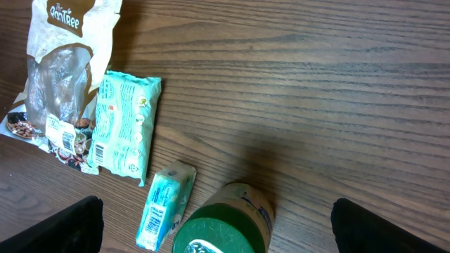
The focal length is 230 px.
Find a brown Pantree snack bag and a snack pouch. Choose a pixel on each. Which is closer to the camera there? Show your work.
Brown Pantree snack bag: pixel (49, 120), depth ~ 27.5 cm
Snack pouch: pixel (129, 93), depth ~ 23.6 cm
Compare the depths: 23.6 < 27.5
Closer to the camera: snack pouch
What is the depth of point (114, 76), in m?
0.244
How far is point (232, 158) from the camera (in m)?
0.236
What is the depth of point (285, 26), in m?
0.212
